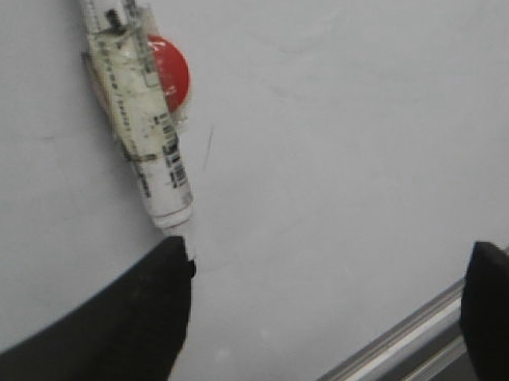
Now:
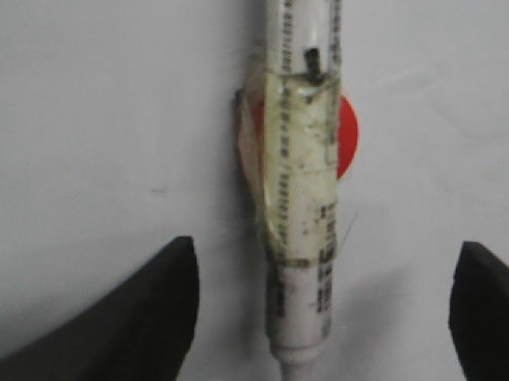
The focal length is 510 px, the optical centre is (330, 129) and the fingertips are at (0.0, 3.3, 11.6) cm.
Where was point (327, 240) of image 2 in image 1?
[167, 138]
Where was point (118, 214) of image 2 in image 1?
[24, 160]
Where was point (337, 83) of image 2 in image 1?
[139, 31]
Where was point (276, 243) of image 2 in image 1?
[130, 148]
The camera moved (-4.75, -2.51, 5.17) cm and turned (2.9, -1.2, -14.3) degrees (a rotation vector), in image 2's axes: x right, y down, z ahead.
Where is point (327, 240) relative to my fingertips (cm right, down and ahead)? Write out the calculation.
Same point in image 1: (167, 138)
Lens distortion: small
Corrected for the turn = (167, 138) rotated by (-2.9, 1.2, 14.3) degrees = (178, 124)
Disparity in x = 178 − 327 = -149 px
Pixels from centre = 178 − 330 = -152 px
Depth = (focal length × move right − pixels from centre × move ahead) ÷ disparity = (510 × (-4.75) − (-152) × 5.17) ÷ (-149) = (-2422.5 − (-785.84)) ÷ (-149) = -1636.66 ÷ (-149) = 11.0 cm
Right of the camera = (x − centre x) × depth ÷ focal length = (327 − 330) × 11.0 ÷ 510 = -0.1 cm
Down from the camera = (y − centre y) × depth ÷ focal length = (240 − 129) × 11.0 ÷ 510 = 2.4 cm
From the fingertips = (right, down, depth) − fingertips = (-0.1, 2.4, 11.0) − (0.0, 3.3, 11.6) = (-0.1, -0.9, -0.6) cm
Would closing now pinch that exact spot? maybe
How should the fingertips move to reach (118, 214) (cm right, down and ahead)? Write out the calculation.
Same point in image 1: (24, 160)
Lens distortion: small
Corrected for the turn = (24, 160) rotated by (-2.9, 1.2, 14.3) degrees = (37, 111)
Disparity in y = 111 − 214 = -103 px
Pixels from centre = 111 − 129 = -18 px
Depth = (focal length × move down − pixels from centre × move ahead) ÷ disparity = (510 × (-2.51) − (-18) × 5.17) ÷ (-103) = (-1280.1 − (-93.06)) ÷ (-103) = -1187.04 ÷ (-103) = 11.5 cm
Right of the camera = (x − centre x) × depth ÷ focal length = (118 − 330) × 11.5 ÷ 510 = -4.8 cm
Down from the camera = (y − centre y) × depth ÷ focal length = (214 − 129) × 11.5 ÷ 510 = 1.9 cm
From the fingertips = (right, down, depth) − fingertips = (-4.8, 1.9, 11.5) − (0.0, 3.3, 11.6) = (-4.8, -1.4, -0.1) cm
Would closing now pinch that exact spot? maybe
